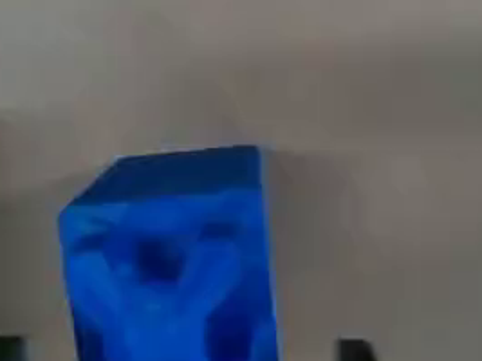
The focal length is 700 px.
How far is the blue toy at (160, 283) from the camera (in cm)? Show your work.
Real size ≈ 4.4 cm
Opposite edges: (66, 293), (274, 272)
Apparent size = √((274 - 66)² + (293 - 272)²) = 209 px
Depth = focal length · real size / apparent size = 700 · 4.4 / 209 = 14.7 cm
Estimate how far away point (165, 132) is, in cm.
21.8
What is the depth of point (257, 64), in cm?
21.5
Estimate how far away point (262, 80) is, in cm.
21.6
